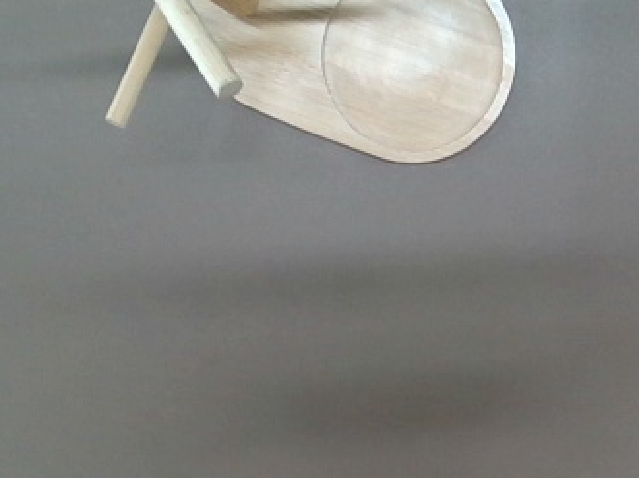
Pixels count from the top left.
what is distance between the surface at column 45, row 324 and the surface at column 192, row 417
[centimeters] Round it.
12 centimeters or so.
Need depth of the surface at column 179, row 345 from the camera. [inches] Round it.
About 22 inches.
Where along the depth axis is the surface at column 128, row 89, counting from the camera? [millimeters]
Somewhere near 412 millimeters.
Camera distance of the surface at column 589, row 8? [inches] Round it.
It's roughly 19 inches from the lens.
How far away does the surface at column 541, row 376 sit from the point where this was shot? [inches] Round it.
Looks like 21 inches.
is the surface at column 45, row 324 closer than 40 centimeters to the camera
No
